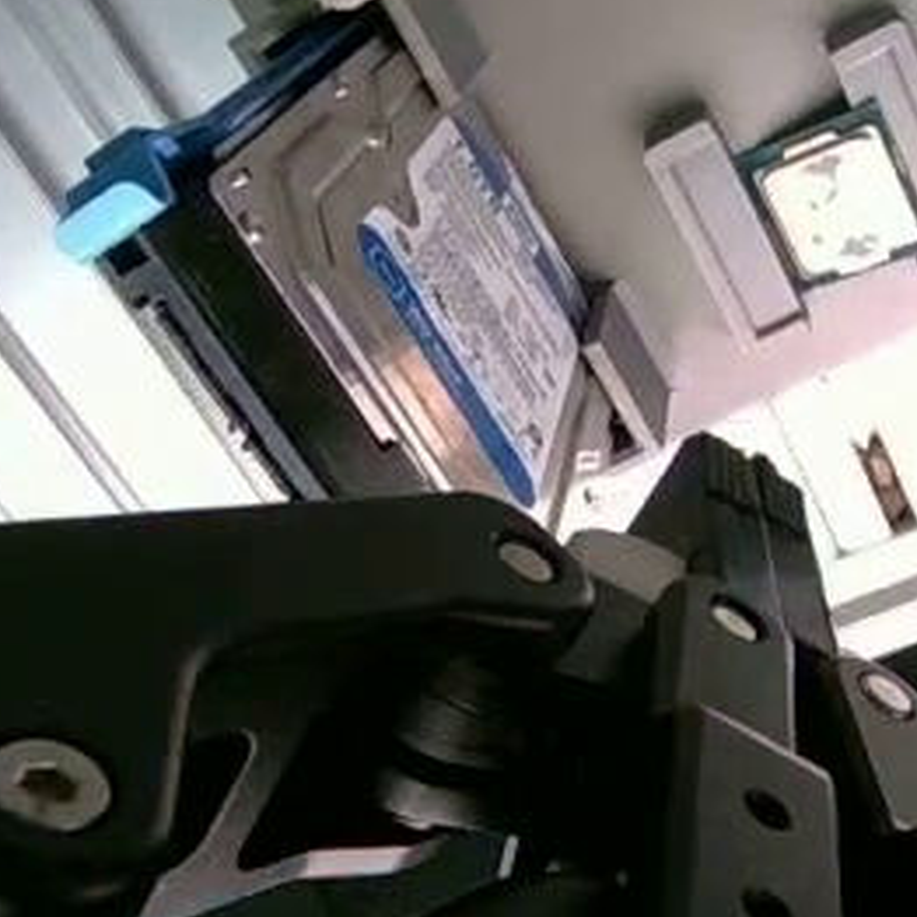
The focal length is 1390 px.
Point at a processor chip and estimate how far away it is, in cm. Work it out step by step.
Position in the image: (834, 187)
Opposite edges: (808, 130), (864, 270)
Size in pixels = √((864 - 808)² + (270 - 130)²) = 151 px
Real size ≈ 3.6 cm
Distance from the camera = focal length · real size / size in pixels = 1390 · 3.6 / 151 = 33.1 cm
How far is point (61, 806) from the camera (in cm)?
7.1
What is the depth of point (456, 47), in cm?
30.2
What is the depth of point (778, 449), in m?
0.385
